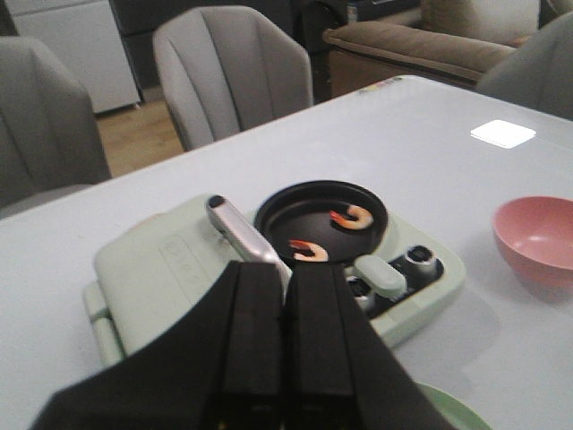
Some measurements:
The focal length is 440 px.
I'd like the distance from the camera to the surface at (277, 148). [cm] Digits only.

88.4

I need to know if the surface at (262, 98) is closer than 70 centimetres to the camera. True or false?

False.

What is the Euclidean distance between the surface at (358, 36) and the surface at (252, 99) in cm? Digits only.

65.7

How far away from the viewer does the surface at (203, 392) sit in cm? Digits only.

6.5

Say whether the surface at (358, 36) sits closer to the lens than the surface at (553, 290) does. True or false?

False.

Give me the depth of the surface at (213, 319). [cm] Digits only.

8.6

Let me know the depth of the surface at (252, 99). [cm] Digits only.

143.3

